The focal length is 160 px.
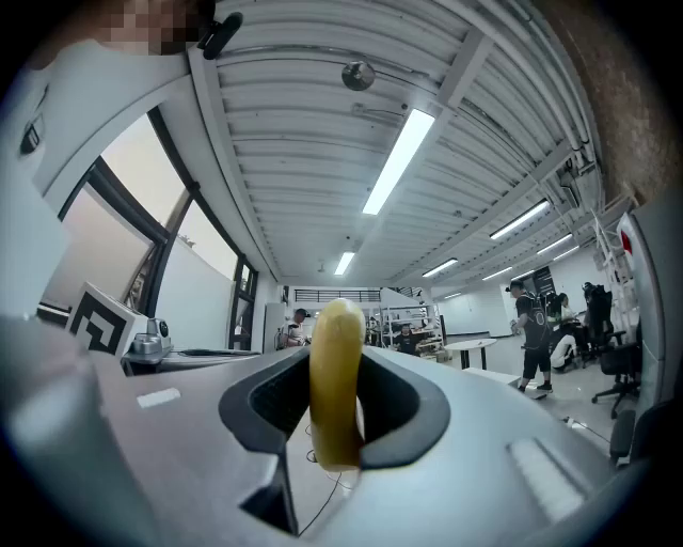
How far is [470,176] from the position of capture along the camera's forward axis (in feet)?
4.80

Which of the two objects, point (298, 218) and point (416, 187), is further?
point (298, 218)

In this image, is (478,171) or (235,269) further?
(235,269)

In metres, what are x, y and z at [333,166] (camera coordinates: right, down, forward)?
(-0.068, -1.048, 1.457)

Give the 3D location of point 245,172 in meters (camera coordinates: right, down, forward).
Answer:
(-0.994, -1.031, 1.405)

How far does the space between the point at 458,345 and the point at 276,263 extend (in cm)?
407.7

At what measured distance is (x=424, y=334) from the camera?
420.4 centimetres

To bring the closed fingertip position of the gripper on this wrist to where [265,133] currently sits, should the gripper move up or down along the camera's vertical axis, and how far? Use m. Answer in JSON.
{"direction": "up", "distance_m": 1.229}

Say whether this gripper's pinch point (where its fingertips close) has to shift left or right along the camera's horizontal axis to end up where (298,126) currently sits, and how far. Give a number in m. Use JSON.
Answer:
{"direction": "left", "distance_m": 0.340}

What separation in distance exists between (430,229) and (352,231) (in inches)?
53.95

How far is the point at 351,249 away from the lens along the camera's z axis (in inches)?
123.94

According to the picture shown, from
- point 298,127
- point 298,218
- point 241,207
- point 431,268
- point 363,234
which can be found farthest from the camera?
point 431,268

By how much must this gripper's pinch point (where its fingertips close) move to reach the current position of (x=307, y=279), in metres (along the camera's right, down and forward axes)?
(-0.876, 0.196, 4.219)

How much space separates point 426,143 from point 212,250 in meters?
2.64

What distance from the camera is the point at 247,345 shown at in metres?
2.75

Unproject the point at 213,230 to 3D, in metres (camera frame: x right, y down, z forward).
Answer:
(-1.655, -0.524, 1.765)

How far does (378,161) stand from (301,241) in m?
1.85

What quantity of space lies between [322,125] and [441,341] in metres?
5.39

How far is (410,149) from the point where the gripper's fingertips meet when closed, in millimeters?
1369

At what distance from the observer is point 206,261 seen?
1.67 meters

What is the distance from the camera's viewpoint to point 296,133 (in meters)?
1.10

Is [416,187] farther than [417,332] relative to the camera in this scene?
No

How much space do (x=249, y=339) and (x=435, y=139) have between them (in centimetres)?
399.7

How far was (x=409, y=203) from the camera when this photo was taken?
197.9cm

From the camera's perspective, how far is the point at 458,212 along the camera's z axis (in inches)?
81.86

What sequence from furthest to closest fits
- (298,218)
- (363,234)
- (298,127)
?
(363,234) > (298,218) > (298,127)

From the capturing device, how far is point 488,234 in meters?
2.61
